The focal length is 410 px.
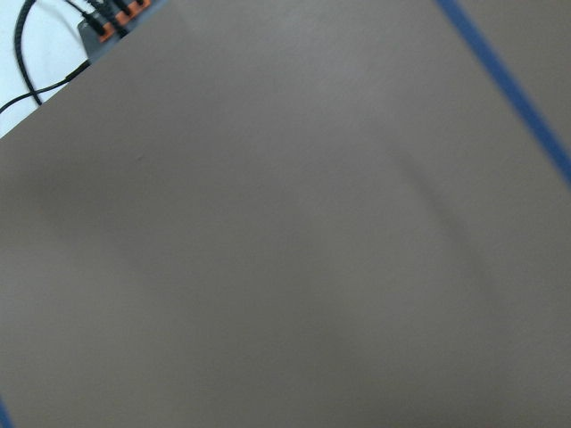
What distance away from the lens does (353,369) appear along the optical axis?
0.251m

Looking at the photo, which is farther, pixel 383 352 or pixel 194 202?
pixel 194 202

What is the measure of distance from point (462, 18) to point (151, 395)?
31.2 centimetres

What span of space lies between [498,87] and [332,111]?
9.8 centimetres

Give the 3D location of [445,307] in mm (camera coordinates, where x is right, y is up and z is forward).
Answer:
(94, -56, 244)

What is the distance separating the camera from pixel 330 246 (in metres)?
0.258

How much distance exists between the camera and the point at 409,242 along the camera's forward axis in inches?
9.81

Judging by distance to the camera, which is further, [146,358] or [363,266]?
[146,358]

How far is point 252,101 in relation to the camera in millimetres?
272

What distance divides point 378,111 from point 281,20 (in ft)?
0.292

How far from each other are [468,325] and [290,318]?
0.106 m

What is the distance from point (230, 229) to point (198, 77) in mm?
106

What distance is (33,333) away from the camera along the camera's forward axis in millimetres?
296

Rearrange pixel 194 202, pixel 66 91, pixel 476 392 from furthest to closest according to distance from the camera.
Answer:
1. pixel 66 91
2. pixel 194 202
3. pixel 476 392

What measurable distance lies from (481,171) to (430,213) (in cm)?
3.8

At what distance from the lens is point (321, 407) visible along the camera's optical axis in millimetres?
253

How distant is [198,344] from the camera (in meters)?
0.271

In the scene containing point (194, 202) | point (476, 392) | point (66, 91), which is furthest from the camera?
point (66, 91)

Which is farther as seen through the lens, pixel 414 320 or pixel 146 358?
pixel 146 358

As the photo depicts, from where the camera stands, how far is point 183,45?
0.284m

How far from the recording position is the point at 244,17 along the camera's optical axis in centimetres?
27.6

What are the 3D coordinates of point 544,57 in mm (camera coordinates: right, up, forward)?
(150, 91, 239)

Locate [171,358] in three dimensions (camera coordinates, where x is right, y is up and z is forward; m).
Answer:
(-0.076, -0.097, 0.274)
